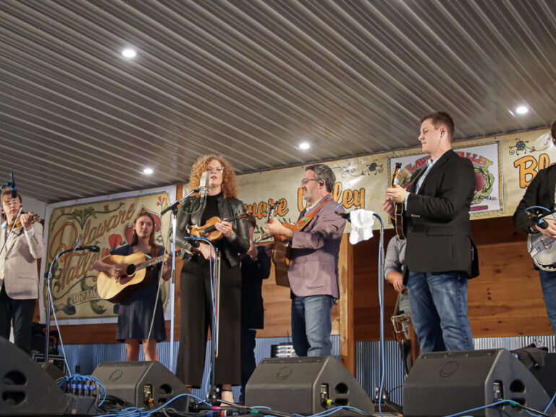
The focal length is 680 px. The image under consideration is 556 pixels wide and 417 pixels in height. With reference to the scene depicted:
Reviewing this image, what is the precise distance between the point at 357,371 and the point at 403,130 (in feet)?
9.46

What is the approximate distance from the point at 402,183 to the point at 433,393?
1.78 metres

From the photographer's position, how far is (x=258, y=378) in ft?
11.6

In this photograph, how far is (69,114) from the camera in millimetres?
7138

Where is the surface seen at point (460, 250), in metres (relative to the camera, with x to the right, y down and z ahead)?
(0.95, 0.22, 3.47)

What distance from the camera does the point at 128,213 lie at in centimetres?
964

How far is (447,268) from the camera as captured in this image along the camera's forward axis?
3406mm

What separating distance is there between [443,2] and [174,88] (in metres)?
2.73

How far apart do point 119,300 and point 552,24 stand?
172 inches

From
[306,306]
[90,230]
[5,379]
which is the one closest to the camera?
[5,379]

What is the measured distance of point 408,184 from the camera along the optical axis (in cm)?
391

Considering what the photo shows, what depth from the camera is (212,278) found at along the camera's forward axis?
450cm

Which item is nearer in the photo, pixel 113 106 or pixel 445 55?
pixel 445 55

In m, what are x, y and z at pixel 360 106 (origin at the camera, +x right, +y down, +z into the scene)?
(0.83, -1.02, 6.77)

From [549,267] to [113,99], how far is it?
4562mm

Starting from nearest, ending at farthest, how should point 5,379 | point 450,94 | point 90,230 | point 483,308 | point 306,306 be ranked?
point 5,379 → point 306,306 → point 450,94 → point 483,308 → point 90,230

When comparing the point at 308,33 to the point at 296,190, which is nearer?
the point at 308,33

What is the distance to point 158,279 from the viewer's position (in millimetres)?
5986

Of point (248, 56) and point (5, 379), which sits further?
point (248, 56)

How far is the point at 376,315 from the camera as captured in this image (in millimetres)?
8844

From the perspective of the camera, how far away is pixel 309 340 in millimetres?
4390

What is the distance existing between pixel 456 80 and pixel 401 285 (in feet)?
6.53

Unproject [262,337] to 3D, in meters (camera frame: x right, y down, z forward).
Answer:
(-0.19, 1.58, 8.35)
